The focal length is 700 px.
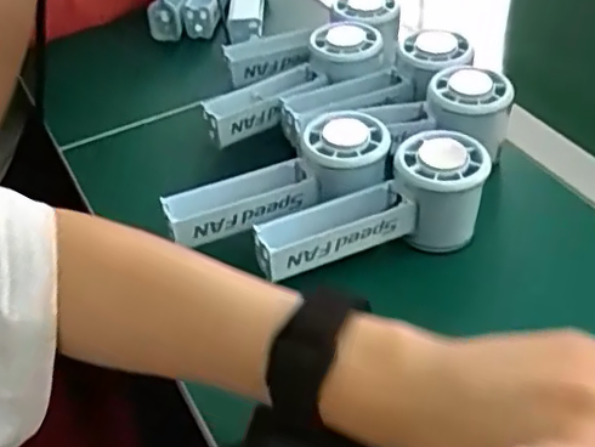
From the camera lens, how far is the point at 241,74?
0.565 m

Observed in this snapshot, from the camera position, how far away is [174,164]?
0.552 metres

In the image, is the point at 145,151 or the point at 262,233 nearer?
the point at 262,233

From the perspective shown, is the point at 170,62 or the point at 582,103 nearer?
the point at 170,62

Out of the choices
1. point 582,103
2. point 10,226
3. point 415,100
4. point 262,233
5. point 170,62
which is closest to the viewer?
point 10,226

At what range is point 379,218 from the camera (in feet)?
1.384

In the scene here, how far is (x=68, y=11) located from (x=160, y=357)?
1.569 feet

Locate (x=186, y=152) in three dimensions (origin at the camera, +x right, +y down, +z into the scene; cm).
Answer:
(-8.7, -5.6, 55.0)

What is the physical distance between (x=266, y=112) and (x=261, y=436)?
27.9cm

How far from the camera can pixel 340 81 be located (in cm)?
53.4

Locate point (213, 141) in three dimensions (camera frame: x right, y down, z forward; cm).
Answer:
(-6.5, -6.3, 53.7)

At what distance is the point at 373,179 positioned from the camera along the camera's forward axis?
440 millimetres

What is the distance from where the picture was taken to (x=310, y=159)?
448 millimetres

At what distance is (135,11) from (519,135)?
37.9 cm

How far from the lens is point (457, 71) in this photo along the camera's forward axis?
0.496m

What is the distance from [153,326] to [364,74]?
30.1 centimetres

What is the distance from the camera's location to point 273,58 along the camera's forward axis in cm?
57.6

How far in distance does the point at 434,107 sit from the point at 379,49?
0.080 m

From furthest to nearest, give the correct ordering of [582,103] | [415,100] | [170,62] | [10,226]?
1. [582,103]
2. [170,62]
3. [415,100]
4. [10,226]

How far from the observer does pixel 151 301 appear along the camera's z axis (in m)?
0.313

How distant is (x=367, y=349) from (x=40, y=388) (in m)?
0.160

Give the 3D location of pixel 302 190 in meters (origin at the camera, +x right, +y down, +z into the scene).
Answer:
(0.004, -0.021, 0.447)

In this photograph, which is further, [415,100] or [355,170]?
[415,100]
